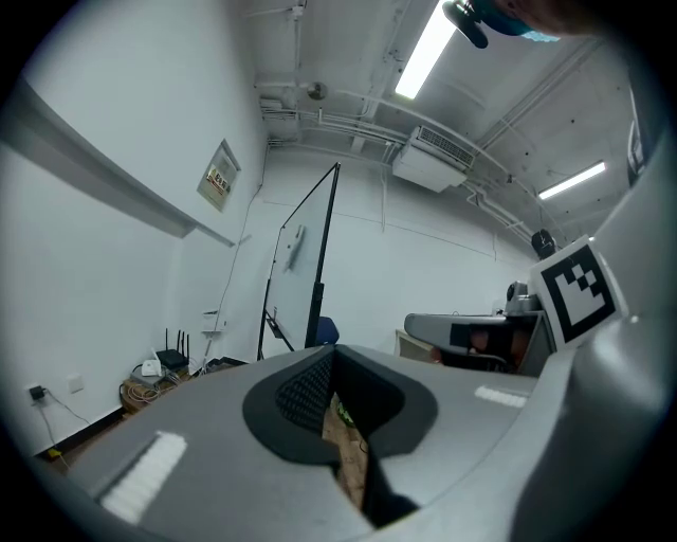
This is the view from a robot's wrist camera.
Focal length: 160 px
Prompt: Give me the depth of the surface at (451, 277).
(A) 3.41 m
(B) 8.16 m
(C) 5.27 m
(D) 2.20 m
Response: D

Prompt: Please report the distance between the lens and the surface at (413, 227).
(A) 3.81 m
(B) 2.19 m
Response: B

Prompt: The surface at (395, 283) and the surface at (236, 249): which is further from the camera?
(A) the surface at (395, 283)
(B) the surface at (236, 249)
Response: A

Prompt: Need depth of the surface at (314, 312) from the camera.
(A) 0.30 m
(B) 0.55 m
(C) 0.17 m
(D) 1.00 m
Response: B

